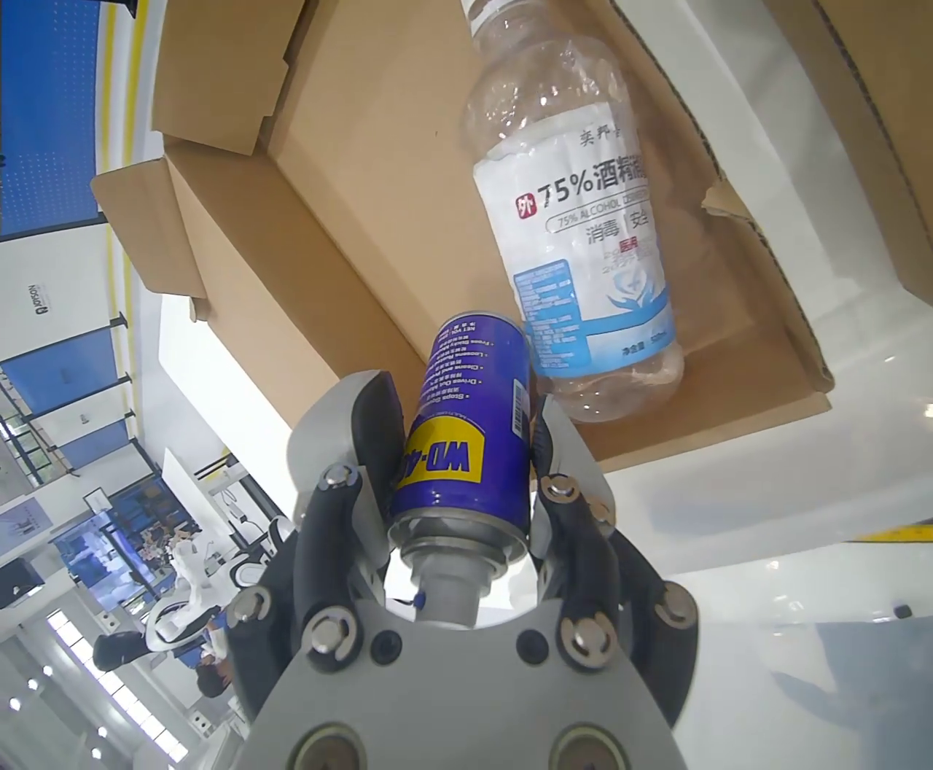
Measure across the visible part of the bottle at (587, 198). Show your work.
Actual size ~ 5.7 cm
Opposite edges: (489, 219), (647, 187)
Apparent size = sqrt((647 - 489)**2 + (219 - 187)**2) = 161 px
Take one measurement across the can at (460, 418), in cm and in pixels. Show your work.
Actual size ~ 3.9 cm
Opposite edges: (417, 413), (528, 426)
Apparent size = sqrt((528 - 417)**2 + (426 - 413)**2) = 112 px
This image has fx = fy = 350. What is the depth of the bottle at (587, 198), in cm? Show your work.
Distance from the camera = focal length * actual size / apparent size = 350 * 5.7 / 161 = 12.4 cm
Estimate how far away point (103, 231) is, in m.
2.489
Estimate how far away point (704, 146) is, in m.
0.094
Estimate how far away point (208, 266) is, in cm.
30.2
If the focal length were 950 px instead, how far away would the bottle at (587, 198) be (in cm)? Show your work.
Distance from the camera = focal length * actual size / apparent size = 950 * 5.7 / 161 = 33.6 cm
